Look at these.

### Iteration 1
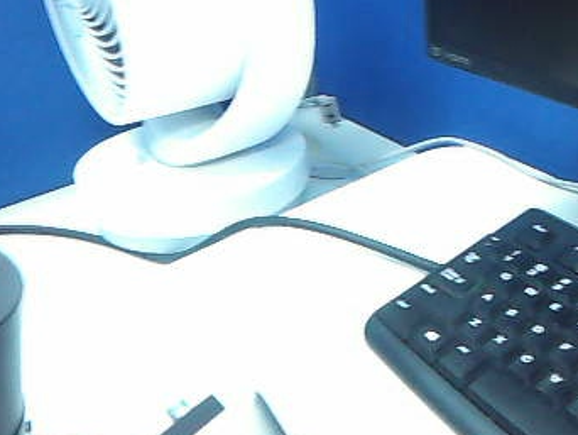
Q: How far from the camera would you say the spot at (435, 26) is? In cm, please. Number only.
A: 46.0
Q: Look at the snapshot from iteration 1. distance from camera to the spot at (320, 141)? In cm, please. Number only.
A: 81.6

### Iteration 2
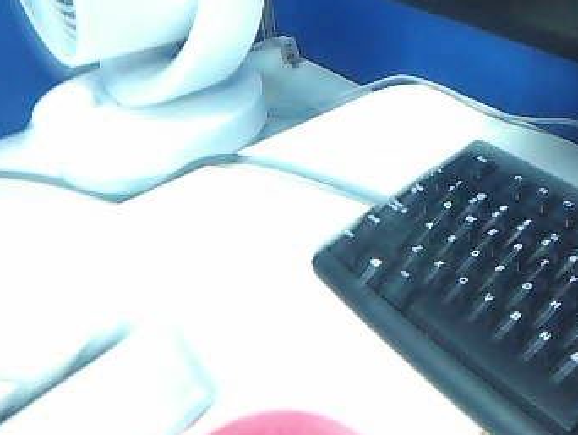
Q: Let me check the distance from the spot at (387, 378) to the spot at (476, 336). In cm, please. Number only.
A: 5.2
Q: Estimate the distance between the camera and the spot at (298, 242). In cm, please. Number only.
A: 50.6
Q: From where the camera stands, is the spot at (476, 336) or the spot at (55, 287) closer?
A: spot at (476, 336)

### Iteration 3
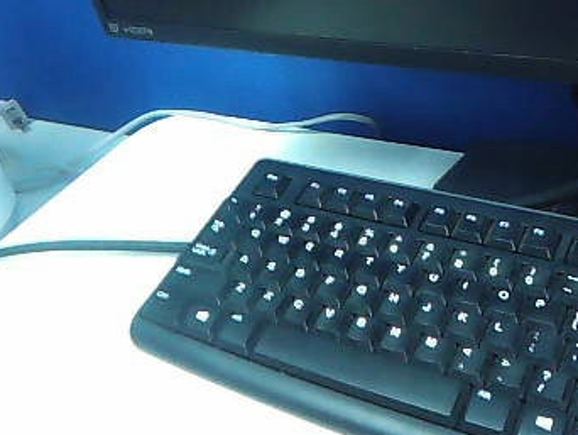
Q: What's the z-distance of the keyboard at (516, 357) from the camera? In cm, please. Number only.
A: 35.3
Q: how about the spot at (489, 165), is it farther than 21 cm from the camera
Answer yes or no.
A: yes
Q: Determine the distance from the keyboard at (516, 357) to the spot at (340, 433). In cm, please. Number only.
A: 9.1
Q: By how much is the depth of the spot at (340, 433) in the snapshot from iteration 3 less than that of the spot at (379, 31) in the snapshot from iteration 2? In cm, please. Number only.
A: 36.9
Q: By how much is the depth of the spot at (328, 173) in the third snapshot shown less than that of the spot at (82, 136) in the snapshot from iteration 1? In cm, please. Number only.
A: 29.7
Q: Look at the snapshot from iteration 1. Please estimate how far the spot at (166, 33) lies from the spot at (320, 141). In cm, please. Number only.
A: 29.4
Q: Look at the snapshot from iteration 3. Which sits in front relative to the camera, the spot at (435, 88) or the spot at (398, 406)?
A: spot at (398, 406)
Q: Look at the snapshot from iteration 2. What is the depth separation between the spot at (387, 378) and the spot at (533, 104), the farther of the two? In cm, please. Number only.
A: 20.2
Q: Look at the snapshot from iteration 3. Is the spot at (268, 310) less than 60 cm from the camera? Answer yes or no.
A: yes
